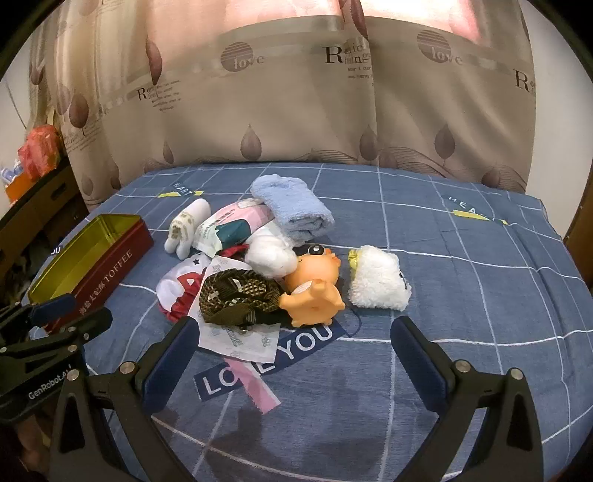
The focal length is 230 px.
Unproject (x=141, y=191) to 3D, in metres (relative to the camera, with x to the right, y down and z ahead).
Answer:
(-0.420, -0.165, 0.501)

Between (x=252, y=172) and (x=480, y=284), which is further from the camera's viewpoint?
(x=252, y=172)

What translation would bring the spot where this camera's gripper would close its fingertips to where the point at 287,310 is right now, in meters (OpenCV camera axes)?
(-0.007, 0.010, 0.049)

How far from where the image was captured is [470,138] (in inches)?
13.64

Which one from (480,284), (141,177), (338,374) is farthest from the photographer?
(141,177)

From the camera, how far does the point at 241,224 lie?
0.836 feet

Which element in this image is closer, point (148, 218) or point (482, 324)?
point (482, 324)

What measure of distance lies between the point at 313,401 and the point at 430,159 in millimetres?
520

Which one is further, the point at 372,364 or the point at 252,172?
the point at 252,172

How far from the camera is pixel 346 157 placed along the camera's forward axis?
47.5cm

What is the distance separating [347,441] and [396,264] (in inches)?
6.01

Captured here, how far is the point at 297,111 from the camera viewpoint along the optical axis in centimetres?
42.4

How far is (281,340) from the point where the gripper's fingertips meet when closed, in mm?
76

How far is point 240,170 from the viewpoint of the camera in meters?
0.50

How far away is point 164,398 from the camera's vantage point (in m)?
0.06

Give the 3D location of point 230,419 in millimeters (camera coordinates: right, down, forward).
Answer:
(-50, 129, 135)

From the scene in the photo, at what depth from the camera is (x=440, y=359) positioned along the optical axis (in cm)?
6.5

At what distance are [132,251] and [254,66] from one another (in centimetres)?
43.4

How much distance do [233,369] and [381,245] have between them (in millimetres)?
221

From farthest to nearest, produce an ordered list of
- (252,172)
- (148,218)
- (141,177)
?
(141,177) > (252,172) > (148,218)

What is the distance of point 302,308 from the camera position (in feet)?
0.58

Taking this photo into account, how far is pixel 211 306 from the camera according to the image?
0.18 meters

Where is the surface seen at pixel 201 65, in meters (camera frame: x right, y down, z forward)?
(-0.215, -0.426, 0.358)

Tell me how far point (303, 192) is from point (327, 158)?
0.28 metres

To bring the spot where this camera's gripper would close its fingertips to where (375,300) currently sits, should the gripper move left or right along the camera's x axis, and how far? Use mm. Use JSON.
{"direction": "right", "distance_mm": 69}

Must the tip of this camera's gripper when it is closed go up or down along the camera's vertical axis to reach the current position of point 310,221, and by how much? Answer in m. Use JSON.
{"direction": "up", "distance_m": 0.067}

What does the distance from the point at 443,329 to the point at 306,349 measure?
0.436 ft
